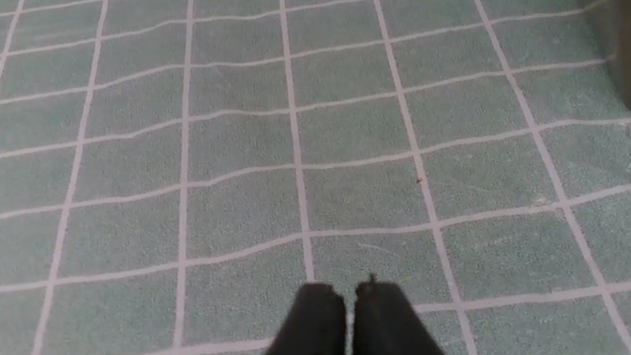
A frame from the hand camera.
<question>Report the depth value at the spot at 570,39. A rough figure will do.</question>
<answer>Around 378 millimeters.</answer>
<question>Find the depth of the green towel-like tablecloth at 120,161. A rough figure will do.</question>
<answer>It's about 356 millimeters away.</answer>
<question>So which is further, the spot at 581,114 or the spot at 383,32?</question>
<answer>It would be the spot at 383,32.</answer>
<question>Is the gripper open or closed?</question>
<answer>The gripper looks closed or nearly closed, with its two dark tips almost touching.</answer>
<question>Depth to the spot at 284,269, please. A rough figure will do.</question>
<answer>304 millimeters, roughly.</answer>
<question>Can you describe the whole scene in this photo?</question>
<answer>A green surface with a grid of pale lines, which looks like checked cloth, fills most of the view. Two dark gripper tips show at the bottom edge, and part of a blurry brownish object shows at the upper right.</answer>
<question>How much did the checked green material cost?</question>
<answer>The photo gives no way to tell its price.</answer>
